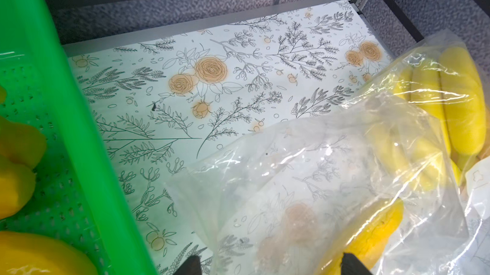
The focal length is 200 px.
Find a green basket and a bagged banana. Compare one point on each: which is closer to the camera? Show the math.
Green basket: at (77, 211), depth: about 17.2 cm
Bagged banana: at (330, 184), depth: about 23.8 cm
Depths: 17.2 < 23.8
Answer: green basket
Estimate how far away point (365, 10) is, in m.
0.44
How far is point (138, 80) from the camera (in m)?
0.23
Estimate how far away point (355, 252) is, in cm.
19.1
